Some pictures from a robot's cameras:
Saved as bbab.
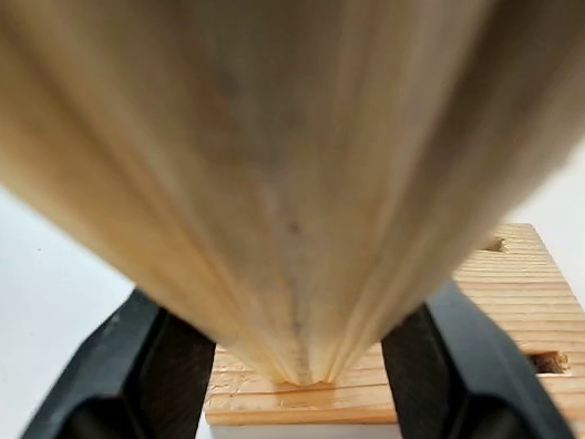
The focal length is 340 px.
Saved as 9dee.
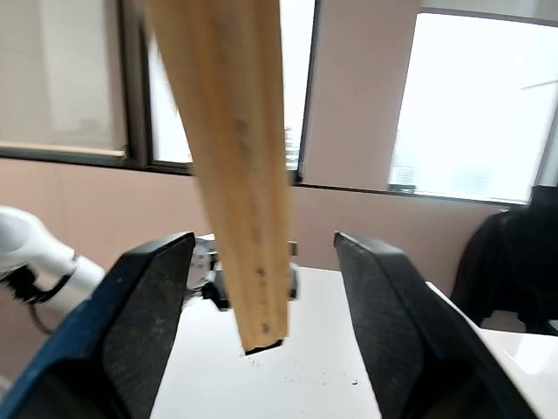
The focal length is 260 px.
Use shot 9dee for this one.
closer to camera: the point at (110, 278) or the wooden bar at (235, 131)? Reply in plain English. I'd say the point at (110, 278).
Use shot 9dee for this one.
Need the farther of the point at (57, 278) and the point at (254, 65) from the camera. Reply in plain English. The point at (57, 278), I'd say.
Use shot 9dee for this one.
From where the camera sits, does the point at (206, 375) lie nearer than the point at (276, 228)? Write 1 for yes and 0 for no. 0
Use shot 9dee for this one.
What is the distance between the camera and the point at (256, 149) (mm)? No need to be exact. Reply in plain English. Looks like 100 millimetres.
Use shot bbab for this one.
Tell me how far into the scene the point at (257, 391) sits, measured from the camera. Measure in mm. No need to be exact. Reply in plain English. Roughly 121 millimetres from the viewpoint.
